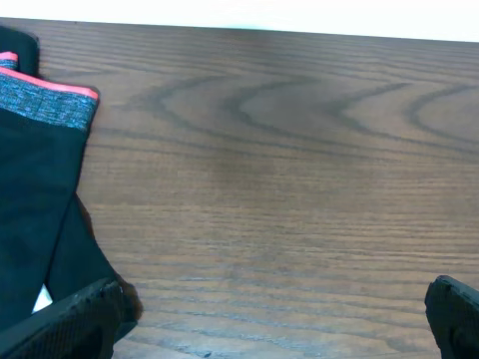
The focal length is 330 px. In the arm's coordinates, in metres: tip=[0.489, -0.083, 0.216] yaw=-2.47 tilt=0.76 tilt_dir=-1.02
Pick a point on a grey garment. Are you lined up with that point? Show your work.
Grey garment: at (57, 108)
Where the gripper would land if lowered straight down: (247, 283)
Offset right in the picture ≈ -0.195 m
Offset up in the picture ≈ 0.163 m
Picture right, in the arm's axes = (cos(yaw), sin(yaw)) = (cos(-2.47), sin(-2.47)) = (-0.783, -0.622)
Picture up, in the arm's axes = (-sin(yaw), cos(yaw)) = (0.622, -0.783)
Move = offset right × picture right + offset up × picture up = -0.195 × (-0.783, -0.622) + 0.163 × (0.622, -0.783) = (0.254, -0.006) m
Goal = tip + move = (0.489, -0.083) + (0.254, -0.006) = (0.743, -0.089) m
Distance to move = √(0.254² + (-0.006)²) = 0.254 m
Lined up (within 0.02 m)? 0.254 ≥ 0.02, so no
